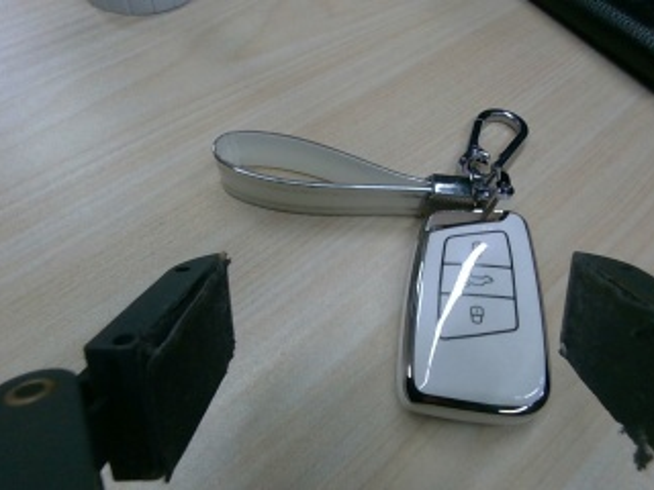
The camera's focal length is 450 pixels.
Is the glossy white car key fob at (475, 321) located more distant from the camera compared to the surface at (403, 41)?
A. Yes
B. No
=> B.
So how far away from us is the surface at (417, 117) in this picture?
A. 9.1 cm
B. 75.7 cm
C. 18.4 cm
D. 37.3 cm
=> C.
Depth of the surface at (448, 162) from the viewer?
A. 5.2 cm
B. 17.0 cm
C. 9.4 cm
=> B.
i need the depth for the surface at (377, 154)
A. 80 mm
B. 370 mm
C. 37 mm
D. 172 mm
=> D.
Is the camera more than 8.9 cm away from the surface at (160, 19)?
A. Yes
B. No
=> A.
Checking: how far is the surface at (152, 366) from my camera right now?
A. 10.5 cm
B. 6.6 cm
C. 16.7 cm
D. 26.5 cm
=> B.
